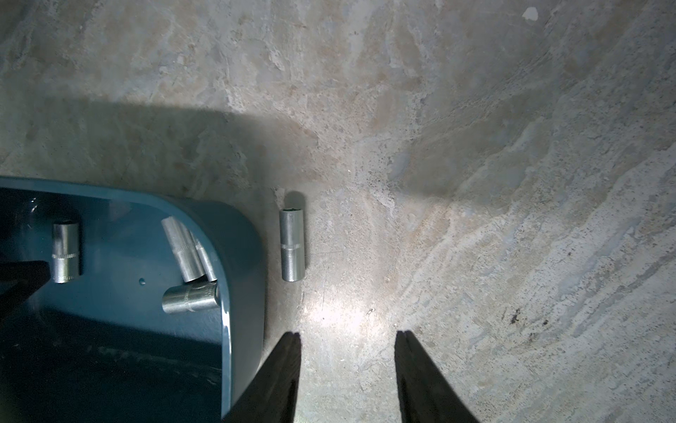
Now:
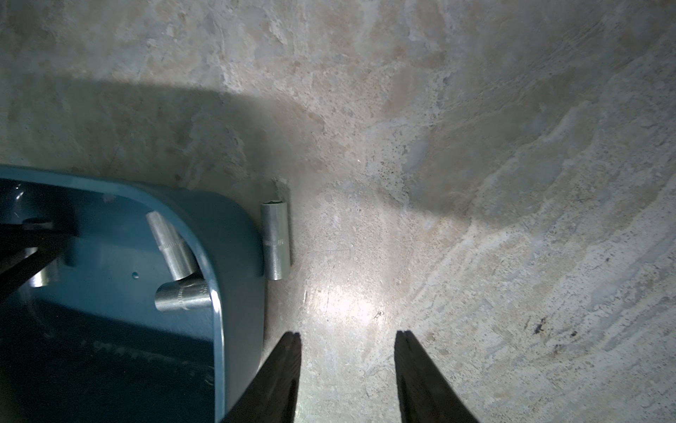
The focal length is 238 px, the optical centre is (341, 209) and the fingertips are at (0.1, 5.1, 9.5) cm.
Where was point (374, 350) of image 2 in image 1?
[367, 345]
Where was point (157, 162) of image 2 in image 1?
[165, 175]
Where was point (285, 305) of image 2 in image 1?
[284, 305]
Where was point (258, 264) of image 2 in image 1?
[260, 266]
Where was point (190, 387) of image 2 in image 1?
[191, 388]
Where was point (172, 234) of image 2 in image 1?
[185, 238]
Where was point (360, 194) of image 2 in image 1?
[351, 200]
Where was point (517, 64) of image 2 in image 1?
[482, 87]
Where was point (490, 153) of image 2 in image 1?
[463, 162]
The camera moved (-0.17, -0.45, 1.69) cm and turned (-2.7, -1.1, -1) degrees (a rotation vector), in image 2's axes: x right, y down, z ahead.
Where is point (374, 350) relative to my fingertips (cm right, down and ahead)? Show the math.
Match in image 1: (367, 345)
Lens distortion: small
Without the rotation = (367, 345) rotated by (2.7, 1.1, 1) degrees = (369, 331)
Shift in y = 331 − 350 = -19 px
Pixels from centre = 331 − 209 = 122 px
Depth = (focal length × move down − pixels from centre × move ahead) / shift = (238 × (-0.45) − 122 × 1.69) / (-19) = (-107.1 − 206.18) / (-19) = -313.28 / (-19) = 16.5 cm
Right of the camera ≈ 2.3 cm
Down from the camera ≈ 9.1 cm
From the fingertips = (right, down, depth) − fingertips = (2.3, 9.1, 16.5) − (0.1, 5.1, 9.5) = (2.2, 4.0, 7.0) cm
Between the fingers? no
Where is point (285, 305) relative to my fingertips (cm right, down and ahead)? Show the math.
Match in image 1: (284, 305)
Lens distortion: small
Without the rotation = (284, 305) rotated by (2.7, 1.1, 1) degrees = (288, 291)
Shift in y = 291 − 305 = -14 px
Pixels from centre = 291 − 209 = 82 px
Depth = (focal length × move down − pixels from centre × move ahead) / shift = (238 × (-0.45) − 82 × 1.69) / (-14) = (-107.1 − 138.58) / (-14) = -245.68 / (-14) = 17.5 cm
Right of the camera ≈ -4.1 cm
Down from the camera ≈ 6.6 cm
From the fingertips = (right, down, depth) − fingertips = (-4.1, 6.6, 17.5) − (0.1, 5.1, 9.5) = (-4.2, 1.5, 8.0) cm
Between the fingers? no
